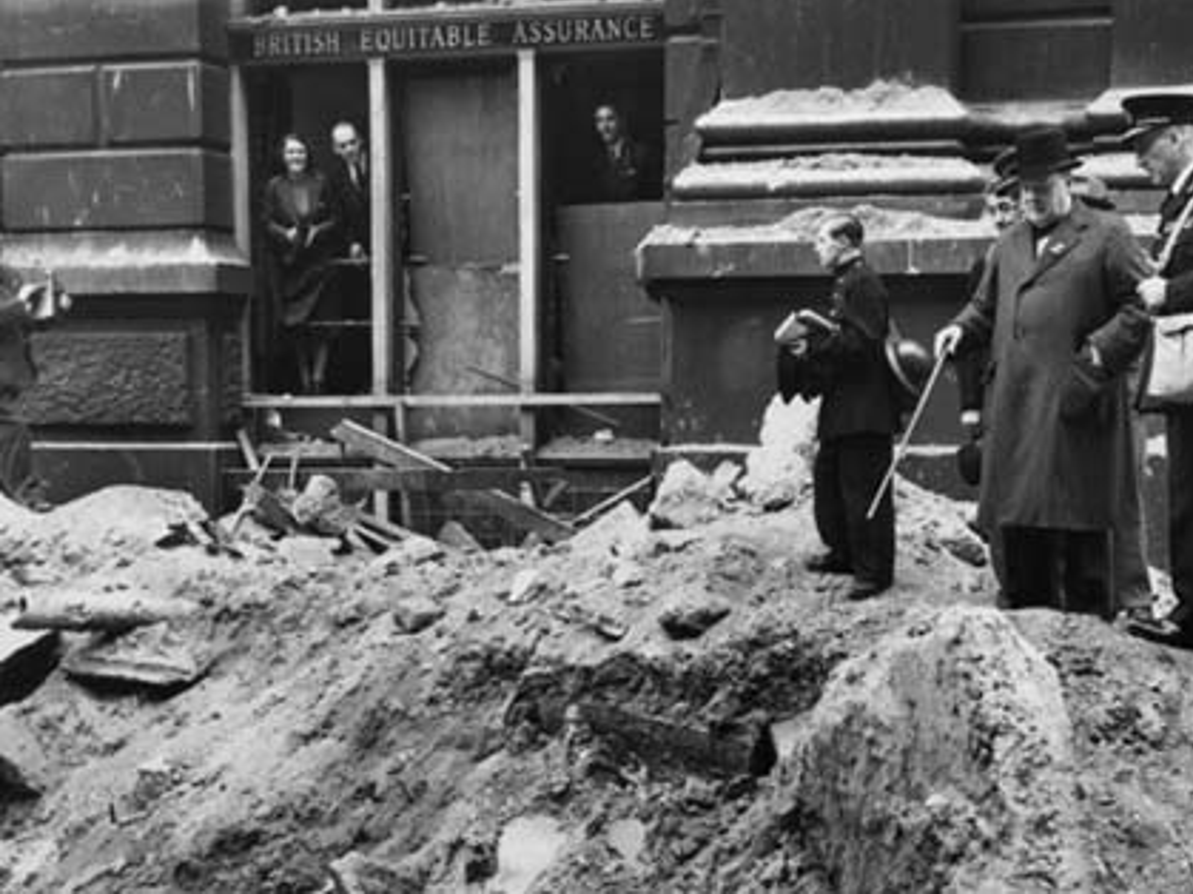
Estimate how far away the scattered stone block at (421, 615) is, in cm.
805.5
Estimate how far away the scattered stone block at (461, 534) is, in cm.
1206.2
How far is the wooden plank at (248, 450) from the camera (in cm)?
1358.6
